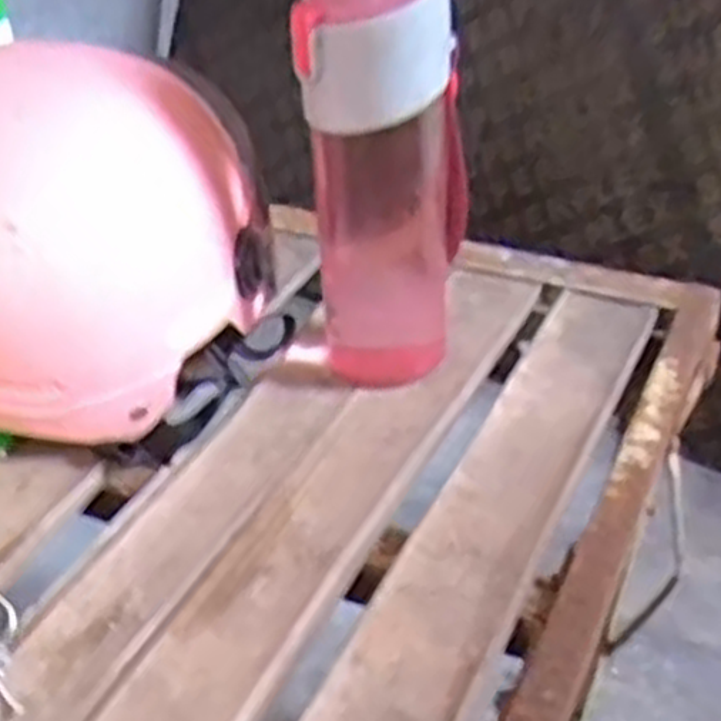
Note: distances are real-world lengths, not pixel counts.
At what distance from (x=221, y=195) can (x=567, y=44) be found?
2.705 feet

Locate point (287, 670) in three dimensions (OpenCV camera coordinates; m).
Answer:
(-0.030, 0.128, 0.450)

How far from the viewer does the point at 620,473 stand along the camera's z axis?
0.572 meters

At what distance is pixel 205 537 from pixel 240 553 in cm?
2.0

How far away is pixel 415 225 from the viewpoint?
60.4cm

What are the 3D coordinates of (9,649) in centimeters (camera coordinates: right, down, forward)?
(-14.8, 12.2, 45.5)

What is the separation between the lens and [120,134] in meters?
0.533

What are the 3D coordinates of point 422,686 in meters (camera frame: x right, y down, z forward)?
(0.026, 0.133, 0.450)

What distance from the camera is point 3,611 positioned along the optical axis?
460 mm

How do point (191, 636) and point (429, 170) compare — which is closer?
point (191, 636)

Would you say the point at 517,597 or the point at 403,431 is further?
the point at 403,431

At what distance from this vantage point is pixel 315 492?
0.556 meters

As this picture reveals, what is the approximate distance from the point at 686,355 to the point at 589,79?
27.48 inches

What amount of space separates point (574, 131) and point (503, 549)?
0.889 m

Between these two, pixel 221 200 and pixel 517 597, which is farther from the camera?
pixel 221 200

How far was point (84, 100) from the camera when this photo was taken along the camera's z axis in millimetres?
538

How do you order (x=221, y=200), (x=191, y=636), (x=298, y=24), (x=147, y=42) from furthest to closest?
(x=147, y=42) > (x=221, y=200) > (x=298, y=24) > (x=191, y=636)

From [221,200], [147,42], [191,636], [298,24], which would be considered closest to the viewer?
[191,636]

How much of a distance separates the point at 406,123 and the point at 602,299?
23.2 cm

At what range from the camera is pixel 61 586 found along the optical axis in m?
0.496

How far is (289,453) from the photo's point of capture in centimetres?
58.2

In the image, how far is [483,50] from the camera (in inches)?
51.72

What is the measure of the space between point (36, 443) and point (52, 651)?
5.51 inches
